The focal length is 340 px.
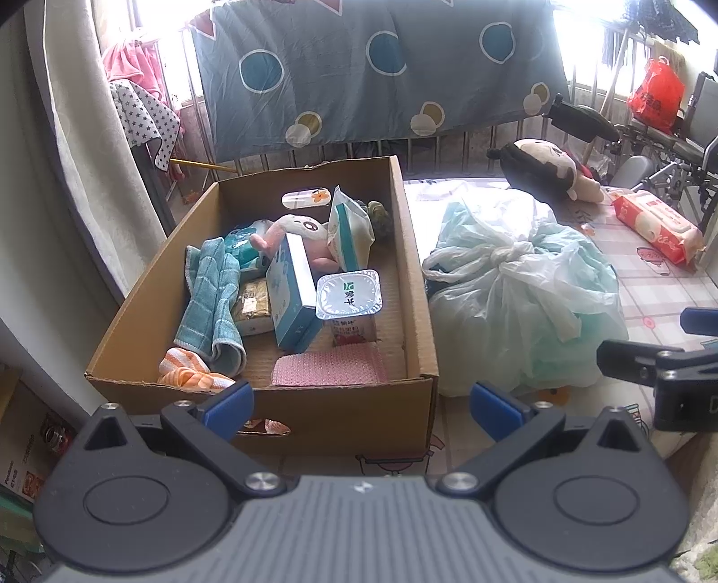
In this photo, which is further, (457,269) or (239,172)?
(239,172)

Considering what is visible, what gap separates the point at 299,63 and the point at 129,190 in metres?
1.002

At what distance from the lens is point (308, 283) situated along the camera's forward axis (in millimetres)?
315

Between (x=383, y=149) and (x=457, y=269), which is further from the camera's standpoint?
(x=383, y=149)

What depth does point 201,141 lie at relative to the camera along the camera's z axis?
1.478m

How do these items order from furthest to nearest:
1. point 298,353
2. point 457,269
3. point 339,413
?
1. point 298,353
2. point 457,269
3. point 339,413

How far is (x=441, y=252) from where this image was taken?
0.277m

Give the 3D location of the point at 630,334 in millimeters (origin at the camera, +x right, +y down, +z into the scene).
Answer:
(321, 37, 305)

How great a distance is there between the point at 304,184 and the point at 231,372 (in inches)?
11.95

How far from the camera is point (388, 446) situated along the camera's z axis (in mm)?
231

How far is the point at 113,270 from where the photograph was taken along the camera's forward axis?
528mm

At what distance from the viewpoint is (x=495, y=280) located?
232 mm

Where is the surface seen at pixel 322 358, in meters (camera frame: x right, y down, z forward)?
(-0.035, 0.048, 0.290)

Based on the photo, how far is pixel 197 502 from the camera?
50mm

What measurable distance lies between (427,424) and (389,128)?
4.926 ft

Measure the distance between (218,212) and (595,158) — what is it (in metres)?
1.766

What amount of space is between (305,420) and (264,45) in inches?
61.62

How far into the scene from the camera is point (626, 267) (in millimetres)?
397

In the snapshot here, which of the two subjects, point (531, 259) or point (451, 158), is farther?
point (451, 158)

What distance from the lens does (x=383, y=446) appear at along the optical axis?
23.1 centimetres

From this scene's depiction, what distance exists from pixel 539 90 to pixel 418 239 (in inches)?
56.24

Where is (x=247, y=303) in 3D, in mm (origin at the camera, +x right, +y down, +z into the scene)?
(-129, -1, 357)

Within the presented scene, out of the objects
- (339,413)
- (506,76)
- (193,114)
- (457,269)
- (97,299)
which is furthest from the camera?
(193,114)
